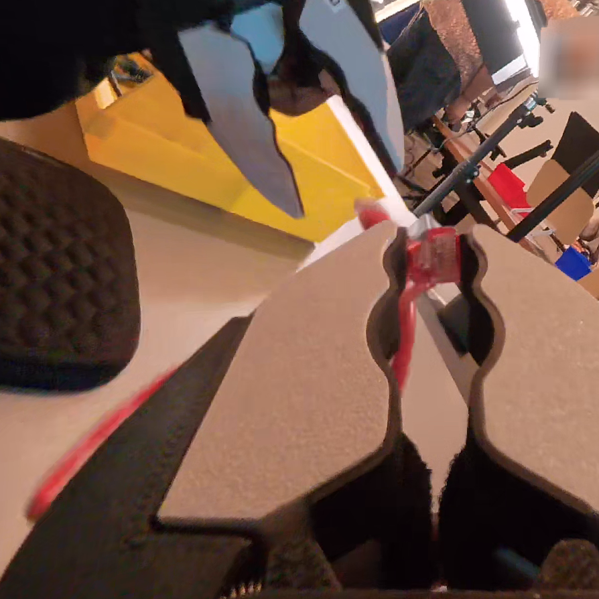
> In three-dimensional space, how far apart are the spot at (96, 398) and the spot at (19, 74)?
0.176 m
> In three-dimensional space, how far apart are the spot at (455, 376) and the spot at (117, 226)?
0.441 m
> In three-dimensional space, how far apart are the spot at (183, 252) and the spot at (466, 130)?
2.669 m
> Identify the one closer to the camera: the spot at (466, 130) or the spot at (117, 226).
The spot at (117, 226)
